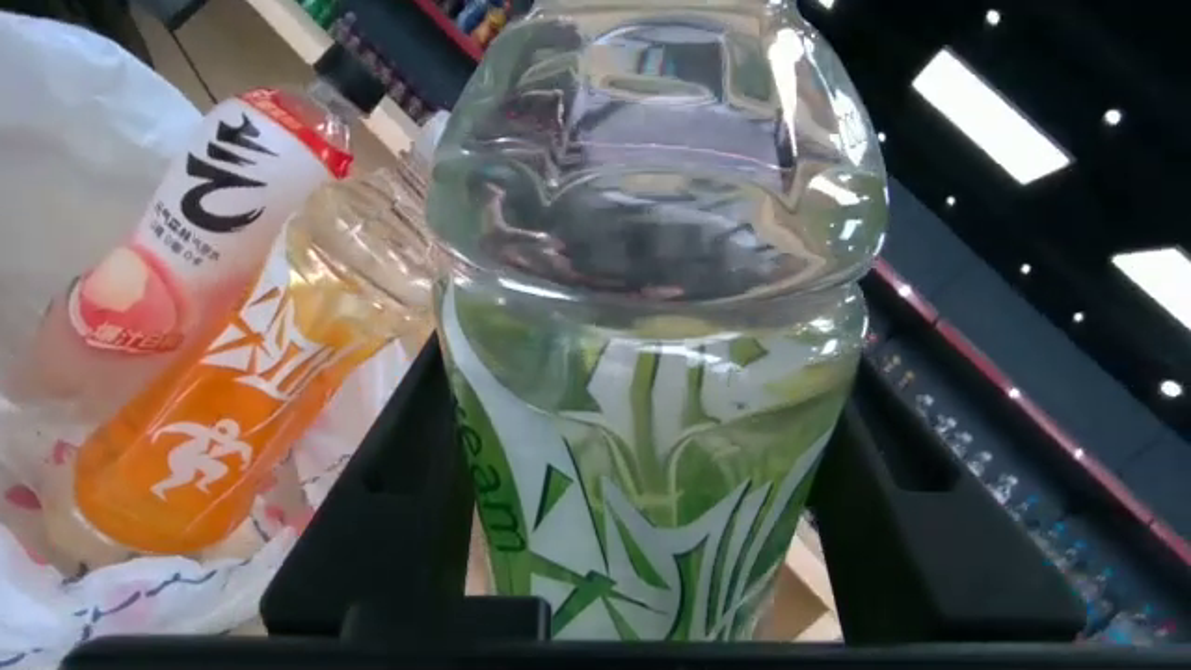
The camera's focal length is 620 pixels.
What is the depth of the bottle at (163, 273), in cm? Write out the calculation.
Physical size ~ 20.4 cm
Endpoints: (51, 405), (351, 56)
Size in the image = sqrt((351 - 51)**2 + (405 - 56)**2) = 460 px
Depth = focal length * physical size / size in the image = 620 * 20.4 / 460 = 27.5 cm
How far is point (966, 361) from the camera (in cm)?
202.2
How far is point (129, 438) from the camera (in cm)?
23.2
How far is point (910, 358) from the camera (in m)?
2.030
